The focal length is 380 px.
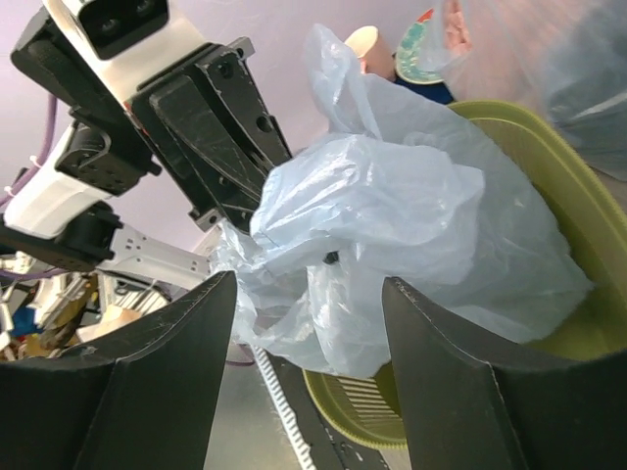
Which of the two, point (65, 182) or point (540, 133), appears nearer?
point (540, 133)

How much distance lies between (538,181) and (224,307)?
32.0 cm

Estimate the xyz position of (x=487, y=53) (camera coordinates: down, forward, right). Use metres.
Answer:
(-0.189, 0.396, 0.180)

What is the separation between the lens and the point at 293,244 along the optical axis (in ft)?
0.592

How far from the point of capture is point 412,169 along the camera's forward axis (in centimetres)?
18.9

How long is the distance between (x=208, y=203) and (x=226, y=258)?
0.161ft

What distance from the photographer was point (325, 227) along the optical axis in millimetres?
173

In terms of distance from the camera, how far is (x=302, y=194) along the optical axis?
0.577ft

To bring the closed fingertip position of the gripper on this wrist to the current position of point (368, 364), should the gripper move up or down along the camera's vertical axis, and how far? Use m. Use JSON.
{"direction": "down", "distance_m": 0.064}

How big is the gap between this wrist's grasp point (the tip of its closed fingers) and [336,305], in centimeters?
6.4

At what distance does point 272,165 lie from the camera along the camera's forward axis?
21.0cm

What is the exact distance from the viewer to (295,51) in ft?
2.625

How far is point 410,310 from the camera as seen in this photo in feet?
0.343

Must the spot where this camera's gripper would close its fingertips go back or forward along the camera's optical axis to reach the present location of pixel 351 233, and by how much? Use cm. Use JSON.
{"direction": "forward", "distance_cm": 2.4}

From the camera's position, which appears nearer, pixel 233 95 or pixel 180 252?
pixel 233 95

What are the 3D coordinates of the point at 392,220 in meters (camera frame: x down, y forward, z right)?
(-0.007, 0.182, 0.037)

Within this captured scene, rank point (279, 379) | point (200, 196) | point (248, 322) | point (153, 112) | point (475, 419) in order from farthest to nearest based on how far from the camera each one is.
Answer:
point (279, 379) > point (248, 322) > point (200, 196) > point (153, 112) > point (475, 419)

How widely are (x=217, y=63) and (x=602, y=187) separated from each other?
0.792 ft

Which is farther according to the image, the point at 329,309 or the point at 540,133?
the point at 540,133

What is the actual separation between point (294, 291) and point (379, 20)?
0.791m

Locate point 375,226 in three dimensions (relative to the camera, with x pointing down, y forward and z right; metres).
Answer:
(-0.004, 0.178, 0.028)

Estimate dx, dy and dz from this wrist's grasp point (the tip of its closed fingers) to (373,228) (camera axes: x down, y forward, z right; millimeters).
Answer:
(-21, 28, 30)

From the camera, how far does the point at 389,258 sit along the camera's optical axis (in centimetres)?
19.0

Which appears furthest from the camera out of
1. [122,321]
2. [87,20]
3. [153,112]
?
[122,321]

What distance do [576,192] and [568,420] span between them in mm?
280

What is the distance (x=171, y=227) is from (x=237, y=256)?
2.378 feet

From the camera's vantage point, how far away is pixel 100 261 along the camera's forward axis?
517 mm
